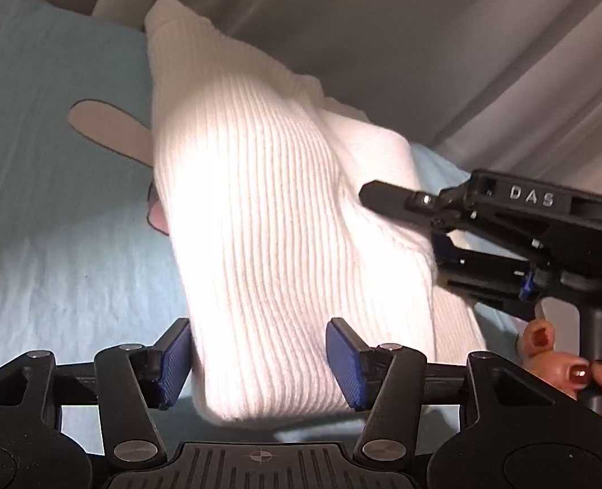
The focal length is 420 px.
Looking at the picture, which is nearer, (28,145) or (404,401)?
(404,401)

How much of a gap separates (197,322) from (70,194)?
104 millimetres

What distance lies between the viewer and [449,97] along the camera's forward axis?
51.1cm

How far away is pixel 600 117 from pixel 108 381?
0.746m

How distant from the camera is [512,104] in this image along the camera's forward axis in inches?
20.51

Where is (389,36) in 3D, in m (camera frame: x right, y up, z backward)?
(0.105, 0.233, -0.428)

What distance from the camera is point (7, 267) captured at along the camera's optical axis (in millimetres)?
144

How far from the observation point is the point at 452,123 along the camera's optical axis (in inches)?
21.59

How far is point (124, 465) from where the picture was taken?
57 millimetres

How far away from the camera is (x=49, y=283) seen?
0.502 feet

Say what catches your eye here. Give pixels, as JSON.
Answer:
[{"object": "white ribbed knit garment", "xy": [269, 215]}]

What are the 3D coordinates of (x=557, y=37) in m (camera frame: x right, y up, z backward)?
(0.351, 0.268, -0.434)

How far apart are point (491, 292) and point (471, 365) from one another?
0.487 ft

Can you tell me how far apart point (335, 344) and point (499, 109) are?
529 millimetres

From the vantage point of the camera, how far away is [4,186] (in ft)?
0.527

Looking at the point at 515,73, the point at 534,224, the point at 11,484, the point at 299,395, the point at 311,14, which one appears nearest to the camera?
the point at 11,484

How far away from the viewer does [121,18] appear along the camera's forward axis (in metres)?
0.324
